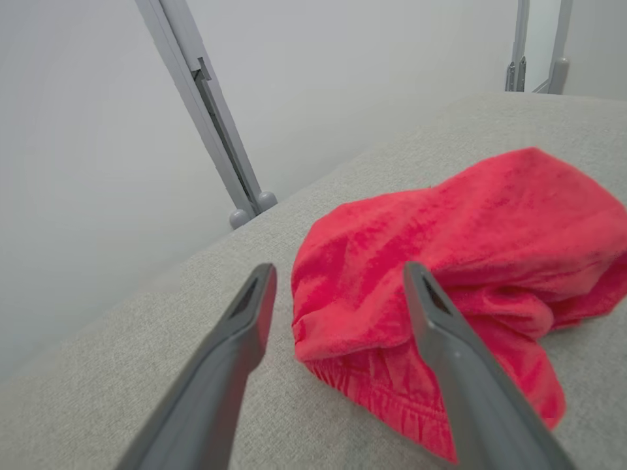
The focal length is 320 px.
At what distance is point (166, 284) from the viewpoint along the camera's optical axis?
32.6 cm

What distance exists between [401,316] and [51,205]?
0.554 meters

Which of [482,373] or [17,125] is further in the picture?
[17,125]

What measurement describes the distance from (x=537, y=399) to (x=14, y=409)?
0.353 meters

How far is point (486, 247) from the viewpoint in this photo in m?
0.105

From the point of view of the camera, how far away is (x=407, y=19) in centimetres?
72.6

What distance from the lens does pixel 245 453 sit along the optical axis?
6.62 inches

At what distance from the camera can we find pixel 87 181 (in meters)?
0.501

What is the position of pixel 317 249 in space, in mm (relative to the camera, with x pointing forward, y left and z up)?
(171, -2, -8)

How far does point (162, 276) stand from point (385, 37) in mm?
683

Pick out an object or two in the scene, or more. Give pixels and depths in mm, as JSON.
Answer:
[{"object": "garment", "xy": [471, 222], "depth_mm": 112}]

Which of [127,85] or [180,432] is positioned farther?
[127,85]

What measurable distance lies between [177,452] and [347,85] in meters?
0.750

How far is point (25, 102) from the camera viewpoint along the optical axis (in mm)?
432

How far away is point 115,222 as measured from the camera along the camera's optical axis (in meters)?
0.542

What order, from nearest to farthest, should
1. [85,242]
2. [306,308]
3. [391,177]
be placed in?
[306,308] → [391,177] → [85,242]

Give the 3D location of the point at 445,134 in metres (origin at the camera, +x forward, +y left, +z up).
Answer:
(0.424, -0.179, 0.137)

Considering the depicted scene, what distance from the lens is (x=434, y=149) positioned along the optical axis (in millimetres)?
395
